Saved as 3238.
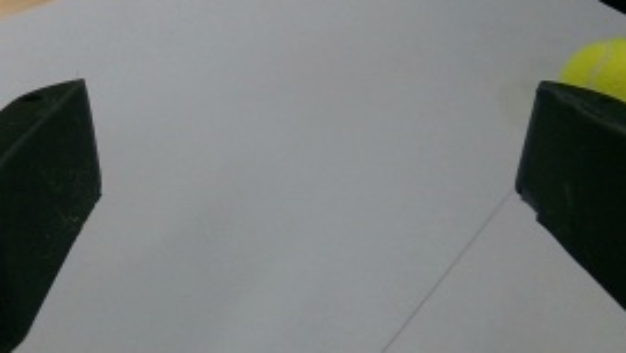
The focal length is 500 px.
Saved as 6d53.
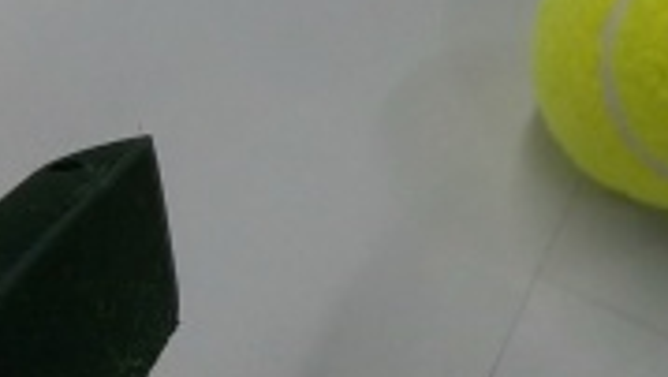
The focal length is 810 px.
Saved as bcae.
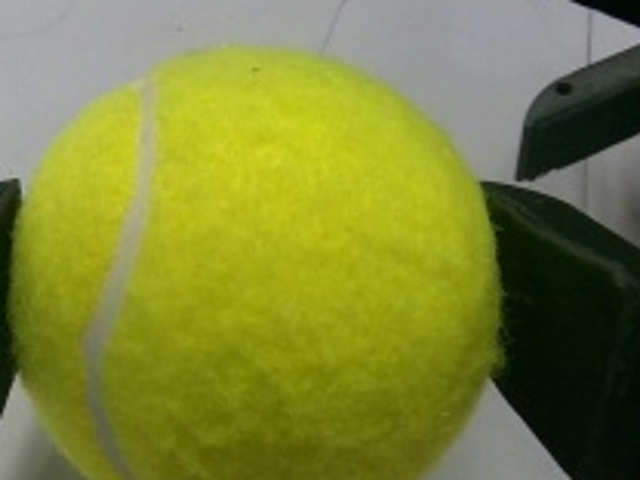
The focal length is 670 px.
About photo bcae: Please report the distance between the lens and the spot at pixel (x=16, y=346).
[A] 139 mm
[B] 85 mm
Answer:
B
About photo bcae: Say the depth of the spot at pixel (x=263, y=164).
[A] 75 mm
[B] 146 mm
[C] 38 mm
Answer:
A
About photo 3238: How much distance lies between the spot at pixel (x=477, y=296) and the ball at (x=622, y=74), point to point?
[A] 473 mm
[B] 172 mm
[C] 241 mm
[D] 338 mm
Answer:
B
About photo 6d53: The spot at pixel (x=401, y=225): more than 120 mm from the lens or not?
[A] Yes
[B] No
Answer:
A
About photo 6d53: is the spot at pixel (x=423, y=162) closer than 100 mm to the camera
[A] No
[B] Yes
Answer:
A
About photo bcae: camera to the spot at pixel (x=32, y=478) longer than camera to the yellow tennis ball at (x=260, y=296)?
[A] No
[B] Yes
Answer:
B
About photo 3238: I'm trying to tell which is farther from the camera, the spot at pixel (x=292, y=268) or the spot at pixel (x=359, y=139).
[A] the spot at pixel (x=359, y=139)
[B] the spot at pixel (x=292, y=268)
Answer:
A
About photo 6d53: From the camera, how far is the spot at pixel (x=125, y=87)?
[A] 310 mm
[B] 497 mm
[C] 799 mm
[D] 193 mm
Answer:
D
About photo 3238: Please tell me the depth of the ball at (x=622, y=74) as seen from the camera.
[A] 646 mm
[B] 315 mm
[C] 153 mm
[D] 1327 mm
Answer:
B
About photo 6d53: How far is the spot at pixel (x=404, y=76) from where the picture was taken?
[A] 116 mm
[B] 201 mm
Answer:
B
